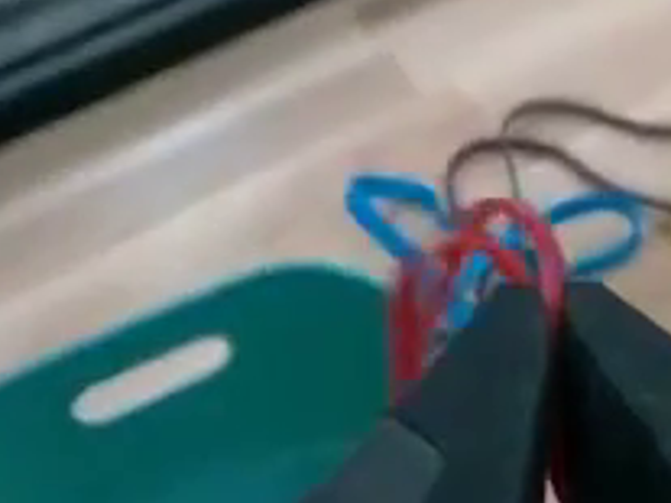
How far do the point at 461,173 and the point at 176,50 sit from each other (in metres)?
0.10

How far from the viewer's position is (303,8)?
1.157 ft

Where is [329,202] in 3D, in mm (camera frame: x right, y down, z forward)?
(-1, -14, 306)

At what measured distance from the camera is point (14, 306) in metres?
0.30

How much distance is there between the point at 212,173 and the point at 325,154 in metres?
0.03

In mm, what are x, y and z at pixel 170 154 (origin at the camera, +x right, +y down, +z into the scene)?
(-49, -30, 324)

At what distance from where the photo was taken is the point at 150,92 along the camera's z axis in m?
0.34

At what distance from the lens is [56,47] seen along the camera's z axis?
1.091 feet

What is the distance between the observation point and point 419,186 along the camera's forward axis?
0.30m

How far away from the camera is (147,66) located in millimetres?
339

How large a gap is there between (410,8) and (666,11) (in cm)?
8.6

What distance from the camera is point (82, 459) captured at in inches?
9.37

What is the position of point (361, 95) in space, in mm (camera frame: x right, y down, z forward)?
(9, -49, 328)

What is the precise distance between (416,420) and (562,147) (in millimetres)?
241

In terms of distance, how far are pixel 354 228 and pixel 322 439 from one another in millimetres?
68

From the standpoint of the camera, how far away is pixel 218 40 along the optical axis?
1.130 feet

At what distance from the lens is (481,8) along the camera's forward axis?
34.5cm
